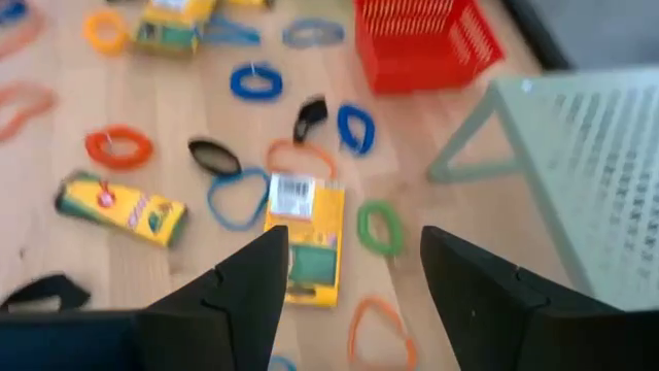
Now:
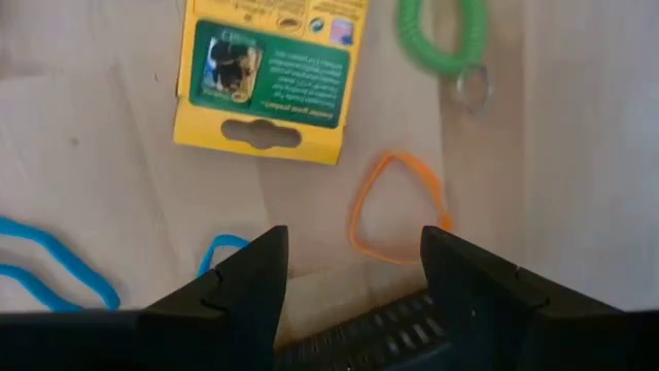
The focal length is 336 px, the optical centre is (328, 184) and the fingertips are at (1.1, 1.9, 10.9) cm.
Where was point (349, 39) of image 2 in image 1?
[335, 243]
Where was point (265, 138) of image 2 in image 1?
[298, 294]
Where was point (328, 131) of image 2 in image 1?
[330, 290]
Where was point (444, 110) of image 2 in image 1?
[392, 274]
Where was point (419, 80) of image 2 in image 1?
[375, 260]
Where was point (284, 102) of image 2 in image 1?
[307, 276]
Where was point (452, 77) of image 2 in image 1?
[391, 256]
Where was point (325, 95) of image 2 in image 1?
[327, 270]
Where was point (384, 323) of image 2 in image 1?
out of view
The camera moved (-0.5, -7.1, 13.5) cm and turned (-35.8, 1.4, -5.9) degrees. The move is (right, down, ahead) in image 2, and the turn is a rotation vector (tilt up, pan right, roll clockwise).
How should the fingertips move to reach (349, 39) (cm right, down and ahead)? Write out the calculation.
Match in image 1: (335, 243)
Lens distortion: small
Without the rotation = (335, 243) rotated by (35.8, -1.4, 5.9) degrees = (332, 22)
Shift in x = 332 - 349 = -17 px
Pixels from centre = 332 - 328 = 4 px
Depth = (focal length * move right - pixels from centre * move ahead) / shift = (336 * (-0.5) - 4 * 13.5) / (-17) = (-168 - 54) / (-17) = -222 / (-17) = 13.1 cm
Right of the camera = (x - centre x) * depth / focal length = (349 - 328) * 13.1 / 336 = 0.8 cm
Down from the camera = (y - centre y) * depth / focal length = (39 - 184) * 13.1 / 336 = -5.7 cm
From the fingertips = (right, down, depth) - fingertips = (0.8, -5.7, 13.1) - (1.1, 1.9, 10.9) = (-0.3, -7.6, 2.2) cm
Would the fingertips close on that exact spot? no
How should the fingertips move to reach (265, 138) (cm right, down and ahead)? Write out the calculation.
Match in image 1: (298, 294)
Lens distortion: small
Without the rotation = (298, 294) rotated by (35.8, -1.4, 5.9) degrees = (289, 73)
Shift in y = 73 - 138 = -65 px
Pixels from centre = 73 - 184 = -111 px
Depth = (focal length * move down - pixels from centre * move ahead) / shift = (336 * (-7.1) - (-111) * 13.5) / (-65) = (-2385.6 - (-1498.5)) / (-65) = -887.1 / (-65) = 13.6 cm
Right of the camera = (x - centre x) * depth / focal length = (265 - 328) * 13.6 / 336 = -2.5 cm
Down from the camera = (y - centre y) * depth / focal length = (138 - 184) * 13.6 / 336 = -1.9 cm
From the fingertips = (right, down, depth) - fingertips = (-2.5, -1.9, 13.6) - (1.1, 1.9, 10.9) = (-3.6, -3.8, 2.7) cm
Would the fingertips close on that exact spot? no
